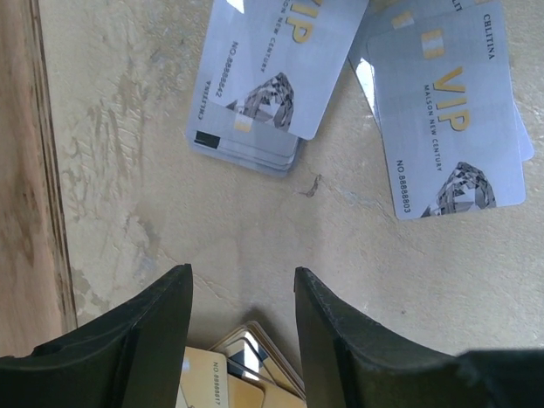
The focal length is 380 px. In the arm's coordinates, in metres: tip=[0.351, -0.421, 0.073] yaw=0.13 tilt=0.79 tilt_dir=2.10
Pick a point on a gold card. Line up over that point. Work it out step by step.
Gold card: pixel (246, 395)
Where the gripper would land: (283, 246)
Offset right in the image ≈ -0.012 m
Offset up in the image ≈ -0.077 m
Image right, in the arm's axes = (cos(yaw), sin(yaw)) = (cos(0.13), sin(0.13)) = (0.992, 0.130)
Image up, in the arm's axes = (-sin(yaw), cos(yaw)) = (-0.130, 0.992)
Move = offset right × image right + offset up × image up = -0.012 × (0.992, 0.130) + (-0.077) × (-0.130, 0.992) = (-0.002, -0.078) m
Target = tip + move = (0.351, -0.421) + (-0.002, -0.078) = (0.349, -0.499) m
Length of the move = √((-0.002)² + (-0.078)²) = 0.078 m
Lined up before the move (within 0.02 m)? 0.078 ≥ 0.02, so no
